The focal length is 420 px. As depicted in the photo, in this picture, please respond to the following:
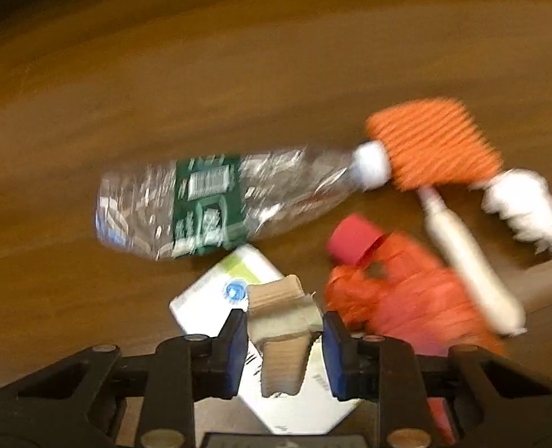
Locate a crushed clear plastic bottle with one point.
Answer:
[230, 203]

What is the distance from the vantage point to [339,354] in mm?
105

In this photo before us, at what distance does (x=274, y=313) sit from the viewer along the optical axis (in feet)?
0.46

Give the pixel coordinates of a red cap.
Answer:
(351, 238)

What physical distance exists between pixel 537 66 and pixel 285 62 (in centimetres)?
27.9

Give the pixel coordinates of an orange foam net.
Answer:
(433,149)

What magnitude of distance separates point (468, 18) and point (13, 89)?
1.916 ft

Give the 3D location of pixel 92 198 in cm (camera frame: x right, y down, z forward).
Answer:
(-16.8, -2.3, 36.2)

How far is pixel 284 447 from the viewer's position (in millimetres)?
61

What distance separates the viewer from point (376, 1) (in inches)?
17.63

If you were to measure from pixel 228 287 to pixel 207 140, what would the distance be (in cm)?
15.4

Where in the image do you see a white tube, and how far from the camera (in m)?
[466, 261], 0.277 m

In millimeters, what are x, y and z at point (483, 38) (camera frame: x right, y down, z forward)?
(234, -211, 404)

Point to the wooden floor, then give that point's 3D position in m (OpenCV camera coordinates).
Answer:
(242, 56), at (-0.036, -0.177, 0.423)

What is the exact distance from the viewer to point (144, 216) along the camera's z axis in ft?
1.00

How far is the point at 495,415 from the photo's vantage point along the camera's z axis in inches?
2.50

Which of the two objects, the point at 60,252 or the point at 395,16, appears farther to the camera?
the point at 395,16

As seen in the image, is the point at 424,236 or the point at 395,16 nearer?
the point at 424,236

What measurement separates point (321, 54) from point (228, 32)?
0.381ft

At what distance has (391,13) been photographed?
0.44m

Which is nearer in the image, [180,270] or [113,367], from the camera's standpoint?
[113,367]

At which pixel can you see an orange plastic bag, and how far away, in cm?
(406, 310), 22.8 cm

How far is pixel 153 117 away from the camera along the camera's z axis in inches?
15.69
